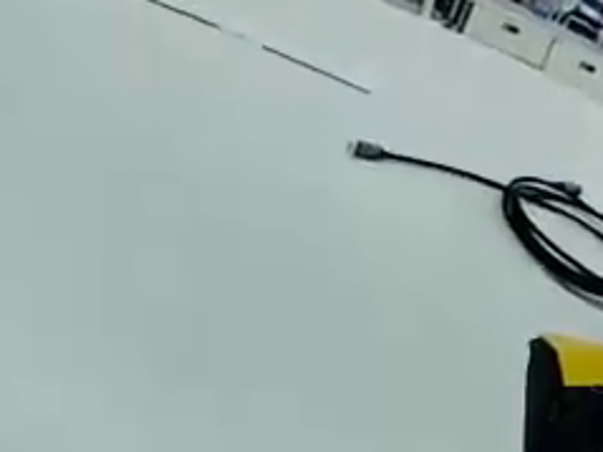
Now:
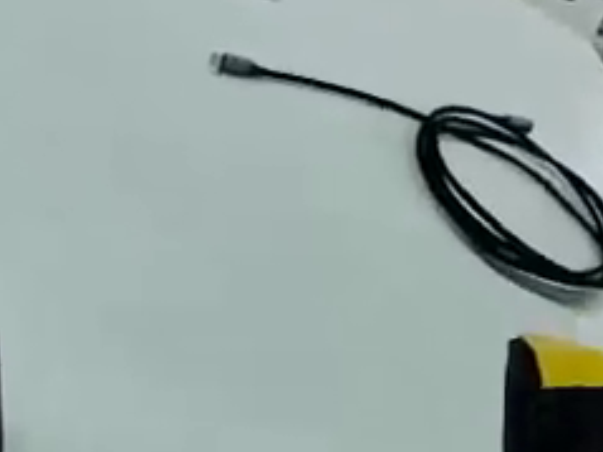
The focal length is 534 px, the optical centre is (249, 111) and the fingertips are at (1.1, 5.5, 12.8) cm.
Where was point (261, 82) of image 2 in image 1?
[382, 164]
